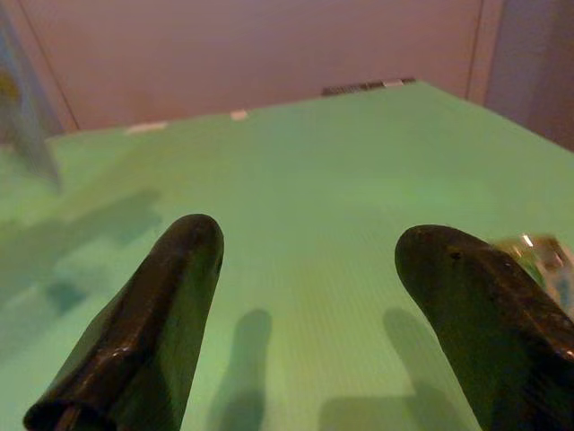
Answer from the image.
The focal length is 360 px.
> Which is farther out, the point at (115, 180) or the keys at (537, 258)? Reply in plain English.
It's the point at (115, 180).
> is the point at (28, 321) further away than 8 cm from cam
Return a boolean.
true
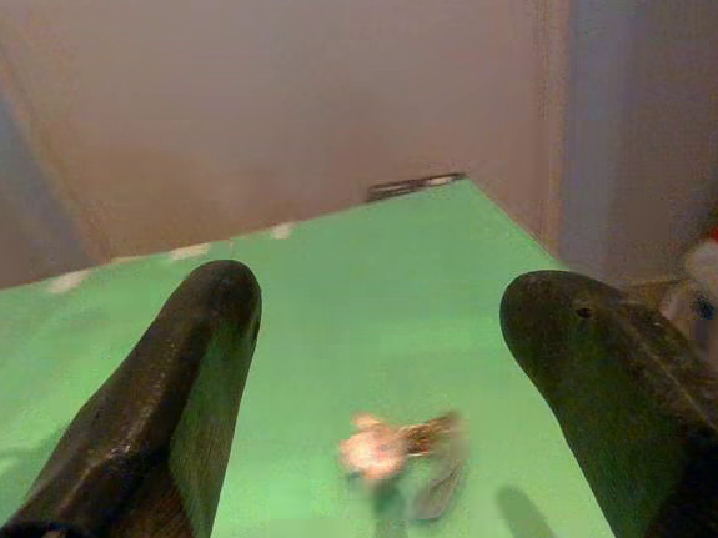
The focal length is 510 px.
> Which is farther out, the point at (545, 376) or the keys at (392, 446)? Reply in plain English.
It's the keys at (392, 446).
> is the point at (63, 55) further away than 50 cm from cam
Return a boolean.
true
